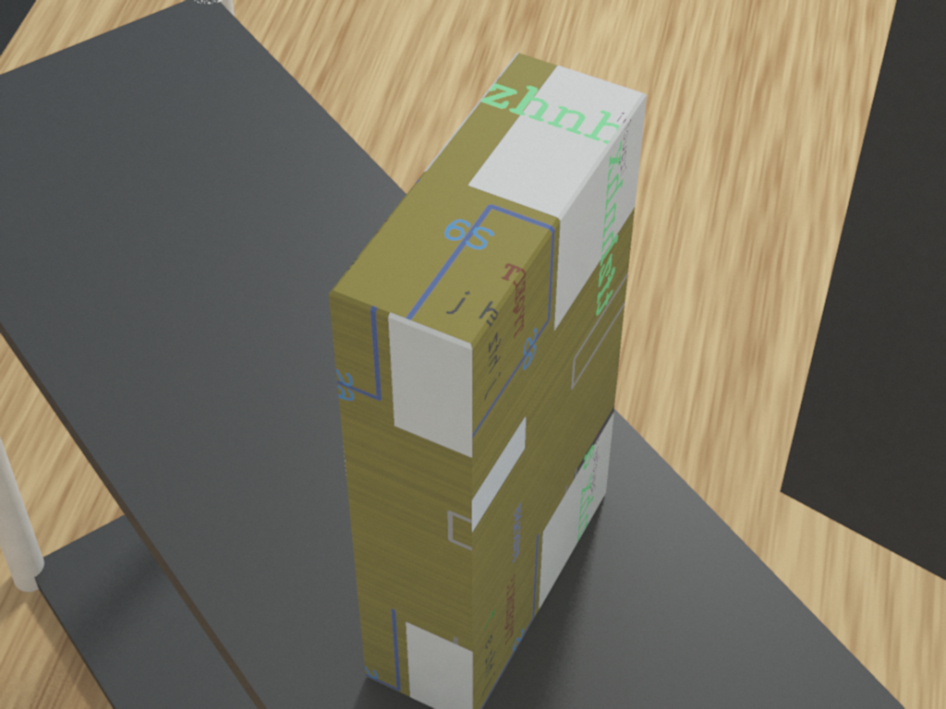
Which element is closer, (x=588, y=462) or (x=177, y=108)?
(x=588, y=462)

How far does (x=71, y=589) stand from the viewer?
2.875 feet

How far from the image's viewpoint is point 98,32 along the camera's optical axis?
1199 mm

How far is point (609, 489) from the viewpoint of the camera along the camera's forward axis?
53.8 cm

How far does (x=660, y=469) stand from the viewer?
543 millimetres

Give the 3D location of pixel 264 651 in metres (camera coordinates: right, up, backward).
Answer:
(-0.063, -0.089, -0.499)

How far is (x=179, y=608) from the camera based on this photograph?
86.9 cm

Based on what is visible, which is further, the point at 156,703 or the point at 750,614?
the point at 156,703

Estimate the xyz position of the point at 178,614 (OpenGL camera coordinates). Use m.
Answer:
(-0.154, -0.136, -0.866)

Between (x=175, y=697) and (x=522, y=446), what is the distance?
0.468 metres

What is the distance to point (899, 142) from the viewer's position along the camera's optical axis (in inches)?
24.58

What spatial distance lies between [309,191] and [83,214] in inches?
3.32

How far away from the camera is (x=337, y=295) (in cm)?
36.5

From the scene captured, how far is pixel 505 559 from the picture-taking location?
0.447m

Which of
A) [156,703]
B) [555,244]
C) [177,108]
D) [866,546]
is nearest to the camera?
[555,244]

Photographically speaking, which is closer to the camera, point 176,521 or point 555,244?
point 555,244

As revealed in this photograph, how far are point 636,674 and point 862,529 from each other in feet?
1.061

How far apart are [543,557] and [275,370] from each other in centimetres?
13.3

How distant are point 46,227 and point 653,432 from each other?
442 mm

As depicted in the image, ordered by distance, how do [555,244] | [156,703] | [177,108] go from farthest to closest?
[156,703] > [177,108] > [555,244]

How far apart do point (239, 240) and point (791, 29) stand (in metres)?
0.697

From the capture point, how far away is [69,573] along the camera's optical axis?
883 millimetres

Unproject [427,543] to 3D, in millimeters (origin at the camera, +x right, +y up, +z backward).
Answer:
(-12, -48, -421)
